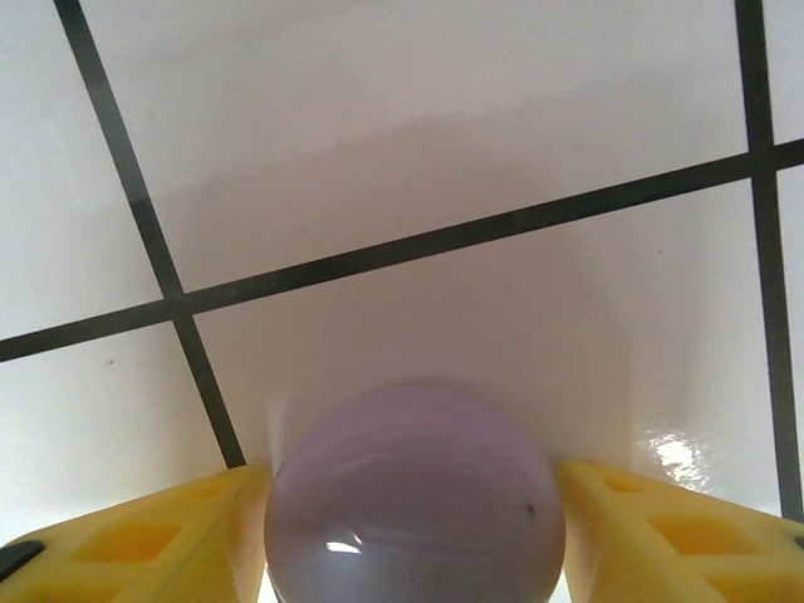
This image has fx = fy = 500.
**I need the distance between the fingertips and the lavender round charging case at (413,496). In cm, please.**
Measured at the fingertips, my distance to the lavender round charging case at (413,496) is 1.8 centimeters.

